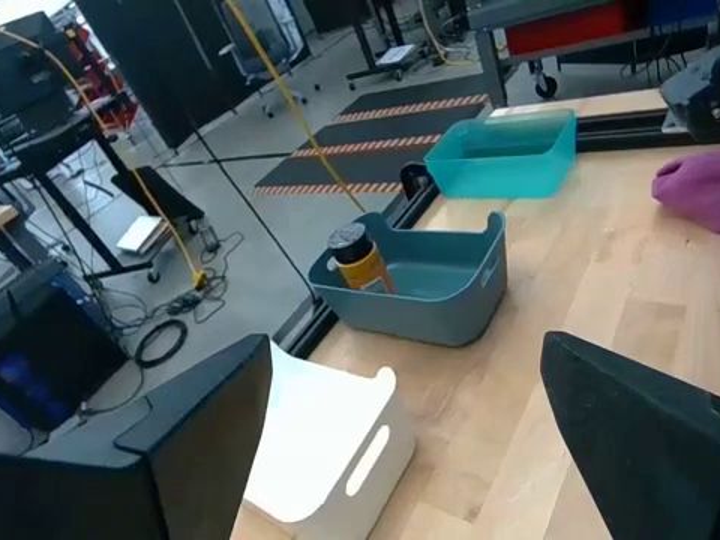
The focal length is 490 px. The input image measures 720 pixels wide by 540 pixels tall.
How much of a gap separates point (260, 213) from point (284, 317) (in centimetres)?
123.8

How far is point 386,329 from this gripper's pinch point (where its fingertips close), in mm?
418

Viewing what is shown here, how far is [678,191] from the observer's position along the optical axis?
49.2 centimetres

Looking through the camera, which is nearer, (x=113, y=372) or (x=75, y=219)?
(x=113, y=372)

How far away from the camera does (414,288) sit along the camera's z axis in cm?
58.7

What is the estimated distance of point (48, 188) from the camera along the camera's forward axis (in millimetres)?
2739

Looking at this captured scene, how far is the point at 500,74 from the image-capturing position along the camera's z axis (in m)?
2.420

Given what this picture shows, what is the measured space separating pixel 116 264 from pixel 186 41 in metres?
3.267

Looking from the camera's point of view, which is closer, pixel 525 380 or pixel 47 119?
pixel 525 380

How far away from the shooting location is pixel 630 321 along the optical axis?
437 mm

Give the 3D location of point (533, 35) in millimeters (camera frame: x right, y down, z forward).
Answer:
(802, -1088, 2258)

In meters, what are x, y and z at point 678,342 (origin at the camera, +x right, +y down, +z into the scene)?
(0.264, 0.060, 0.402)

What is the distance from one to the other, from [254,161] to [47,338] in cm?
244.4

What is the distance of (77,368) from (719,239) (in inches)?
97.86

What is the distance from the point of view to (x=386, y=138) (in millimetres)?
3412

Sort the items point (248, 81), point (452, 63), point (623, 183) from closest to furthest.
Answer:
point (623, 183) < point (452, 63) < point (248, 81)

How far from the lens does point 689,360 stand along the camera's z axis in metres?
0.387

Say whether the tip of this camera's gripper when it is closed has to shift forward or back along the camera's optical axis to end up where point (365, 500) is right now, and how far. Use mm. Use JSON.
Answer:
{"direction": "forward", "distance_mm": 248}

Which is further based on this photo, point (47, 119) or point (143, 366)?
point (47, 119)

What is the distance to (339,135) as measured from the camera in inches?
150.95

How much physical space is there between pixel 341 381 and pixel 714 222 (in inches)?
15.56

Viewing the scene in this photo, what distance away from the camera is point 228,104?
18.480ft

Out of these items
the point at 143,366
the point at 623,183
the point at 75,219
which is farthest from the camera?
the point at 75,219

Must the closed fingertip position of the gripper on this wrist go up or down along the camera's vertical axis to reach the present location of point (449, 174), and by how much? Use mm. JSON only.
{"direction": "up", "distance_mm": 155}

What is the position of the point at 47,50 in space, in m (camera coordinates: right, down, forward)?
(-1.652, -1.160, 2.535)

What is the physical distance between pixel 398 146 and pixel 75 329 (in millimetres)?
2163

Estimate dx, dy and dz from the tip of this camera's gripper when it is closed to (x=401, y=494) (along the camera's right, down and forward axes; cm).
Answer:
(2.4, 16.1, 28.0)
